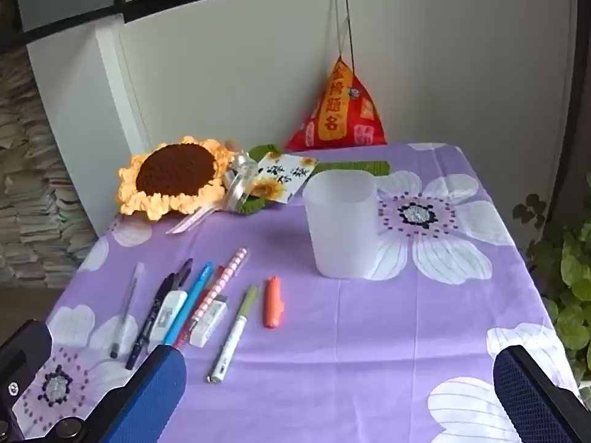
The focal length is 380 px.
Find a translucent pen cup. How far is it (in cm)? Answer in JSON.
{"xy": [341, 244], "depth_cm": 36.7}
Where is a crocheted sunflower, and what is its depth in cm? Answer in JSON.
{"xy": [161, 182], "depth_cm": 49.5}
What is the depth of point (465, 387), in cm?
28.0
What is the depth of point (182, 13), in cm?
65.2
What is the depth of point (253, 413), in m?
0.280
